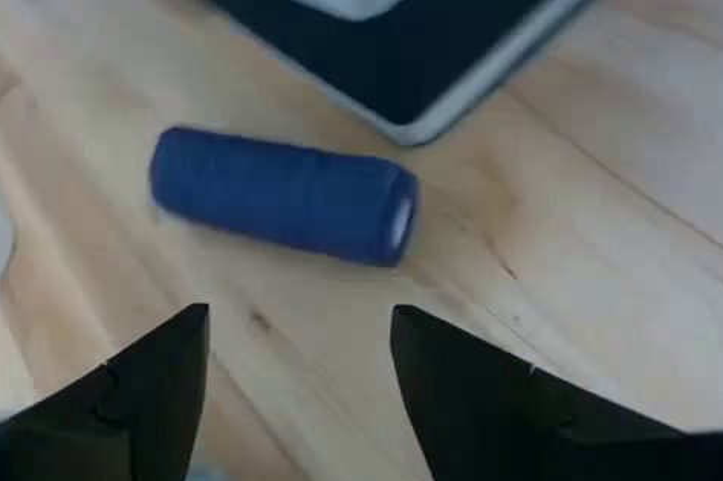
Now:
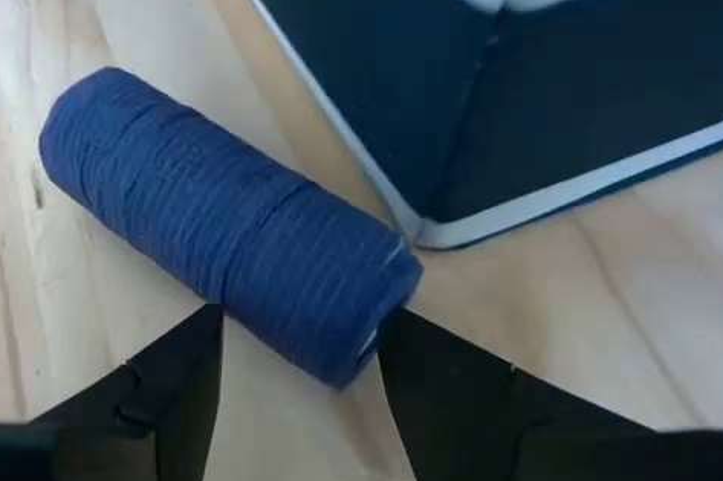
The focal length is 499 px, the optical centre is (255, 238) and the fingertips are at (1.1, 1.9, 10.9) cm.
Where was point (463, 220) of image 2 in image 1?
[432, 111]
